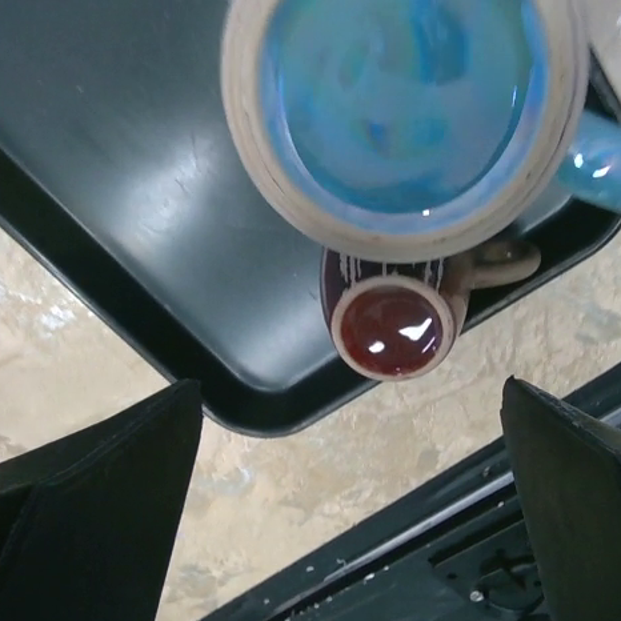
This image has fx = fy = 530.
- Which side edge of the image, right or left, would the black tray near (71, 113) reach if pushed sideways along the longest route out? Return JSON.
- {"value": "right"}
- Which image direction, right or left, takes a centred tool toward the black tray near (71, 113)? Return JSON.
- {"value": "left"}
